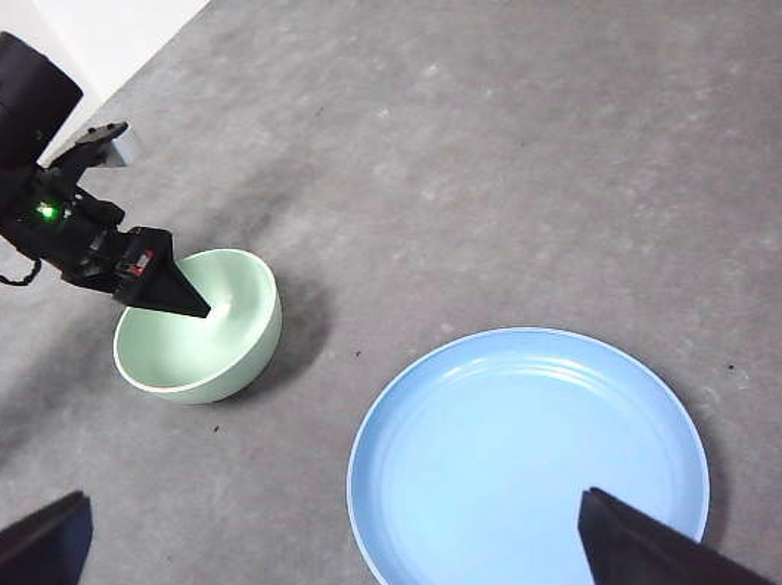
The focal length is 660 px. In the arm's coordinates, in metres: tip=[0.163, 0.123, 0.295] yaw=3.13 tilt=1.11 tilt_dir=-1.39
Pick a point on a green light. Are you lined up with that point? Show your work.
Green light: pixel (49, 212)
Spot straight below the gripper: below the image
Error right in the image: about -0.230 m
Error up in the image: about 0.290 m
Image right, in the arm's axes = (cos(yaw), sin(yaw)) = (cos(3.13), sin(3.13)) = (-1.000, 0.012)
Image up, in the arm's axes = (-sin(yaw), cos(yaw)) = (-0.012, -1.000)
Move = error right * image right + error up * image up = -0.230 * (-1.000, 0.012) + 0.290 * (-0.012, -1.000) = (0.227, -0.293) m
New position = tip + move = (0.163, 0.123) + (0.227, -0.293) = (0.390, -0.170) m
Length of the move = sqrt(0.227^2 + (-0.293)^2) = 0.371 m
Lined up (within 0.02 m)? 0.371 >= 0.02, so no
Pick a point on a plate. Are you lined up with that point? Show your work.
Plate: pixel (478, 450)
Spot straight below the gripper: below the image
Error right in the image: about -0.003 m
Error up in the image: about 0.164 m
Image right, in the arm's axes = (cos(yaw), sin(yaw)) = (cos(3.13), sin(3.13)) = (-1.000, 0.012)
Image up, in the arm's axes = (-sin(yaw), cos(yaw)) = (-0.012, -1.000)
Move = error right * image right + error up * image up = -0.003 * (-1.000, 0.012) + 0.164 * (-0.012, -1.000) = (0.001, -0.164) m
New position = tip + move = (0.163, 0.123) + (0.001, -0.164) = (0.164, -0.041) m
Length of the move = sqrt(0.001^2 + (-0.164)^2) = 0.164 m
Lined up (within 0.02 m)? 0.164 >= 0.02, so no
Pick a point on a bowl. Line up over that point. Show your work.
Bowl: pixel (177, 357)
Spot straight below the gripper: below the image
Error right in the image: about -0.228 m
Error up in the image: about 0.288 m
Image right, in the arm's axes = (cos(yaw), sin(yaw)) = (cos(3.13), sin(3.13)) = (-1.000, 0.012)
Image up, in the arm's axes = (-sin(yaw), cos(yaw)) = (-0.012, -1.000)
Move = error right * image right + error up * image up = -0.228 * (-1.000, 0.012) + 0.288 * (-0.012, -1.000) = (0.225, -0.291) m
New position = tip + move = (0.163, 0.123) + (0.225, -0.291) = (0.388, -0.168) m
Length of the move = sqrt(0.225^2 + (-0.291)^2) = 0.368 m
Already lined up (within 0.02 m)? 0.368 >= 0.02, so no
